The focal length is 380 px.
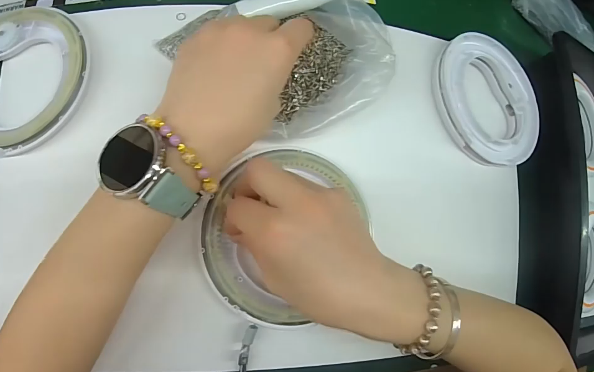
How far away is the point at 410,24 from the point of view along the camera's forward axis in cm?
45.9

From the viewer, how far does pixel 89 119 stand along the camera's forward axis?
259 mm

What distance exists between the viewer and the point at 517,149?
1.157ft

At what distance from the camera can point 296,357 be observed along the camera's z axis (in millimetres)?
277

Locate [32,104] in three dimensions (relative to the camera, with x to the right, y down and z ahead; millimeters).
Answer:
(-209, -78, 254)

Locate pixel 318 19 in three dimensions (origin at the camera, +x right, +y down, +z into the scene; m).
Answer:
(0.024, -0.146, 0.312)

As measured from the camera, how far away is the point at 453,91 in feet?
1.095

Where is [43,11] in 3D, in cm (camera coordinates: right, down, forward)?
(-19.6, -15.8, 24.3)

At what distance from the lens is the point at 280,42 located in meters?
0.208

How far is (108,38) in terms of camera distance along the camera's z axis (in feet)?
0.904

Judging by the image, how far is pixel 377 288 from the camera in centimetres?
20.4

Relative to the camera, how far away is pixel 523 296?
0.351 m
